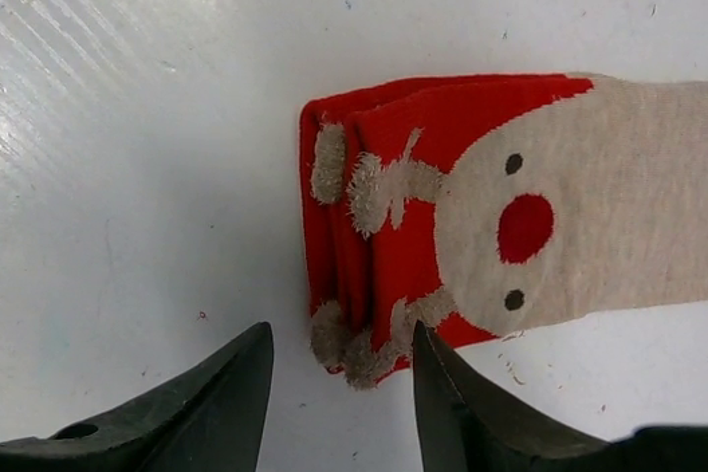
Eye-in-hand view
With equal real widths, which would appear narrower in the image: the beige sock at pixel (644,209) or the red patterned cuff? the beige sock
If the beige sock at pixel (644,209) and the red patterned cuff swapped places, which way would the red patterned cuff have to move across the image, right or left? right
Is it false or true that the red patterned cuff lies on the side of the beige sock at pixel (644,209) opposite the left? false
